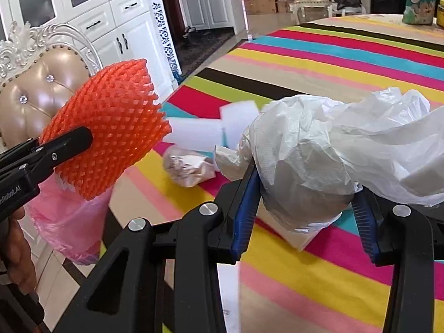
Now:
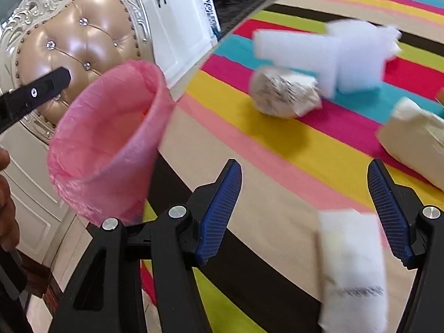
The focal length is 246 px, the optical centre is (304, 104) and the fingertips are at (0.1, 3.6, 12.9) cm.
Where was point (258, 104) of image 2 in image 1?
[170, 176]
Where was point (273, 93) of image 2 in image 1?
[175, 170]
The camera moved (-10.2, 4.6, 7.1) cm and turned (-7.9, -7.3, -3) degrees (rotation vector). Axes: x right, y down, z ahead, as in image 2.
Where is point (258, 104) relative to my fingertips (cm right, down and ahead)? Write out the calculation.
Match in image 1: (170, 176)
Lens distortion: too large to triangulate
Estimated depth ~ 25.1 cm
Right of the camera = (x - centre x) * depth / focal length = (258 - 304) * 25.1 / 246 = -4.7 cm
Down from the camera = (y - centre y) * depth / focal length = (104 - 104) * 25.1 / 246 = 0.0 cm
Offset = (right, down, depth) - fingertips = (-4.7, 0.0, 25.1) - (0.1, 3.6, 12.9) = (-4.8, -3.6, 12.2) cm
Between the fingers? no
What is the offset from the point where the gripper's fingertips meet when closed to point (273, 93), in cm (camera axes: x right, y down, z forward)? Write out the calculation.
Match in image 1: (175, 170)
Lens distortion: too large to triangulate
Estimated depth ~ 22.8 cm
Right of the camera = (x - centre x) * depth / focal length = (273 - 304) * 22.8 / 246 = -2.9 cm
Down from the camera = (y - centre y) * depth / focal length = (93 - 104) * 22.8 / 246 = -1.0 cm
Offset = (right, down, depth) - fingertips = (-2.9, -1.0, 22.8) - (0.1, 3.6, 12.9) = (-3.0, -4.6, 9.9) cm
Between the fingers? no
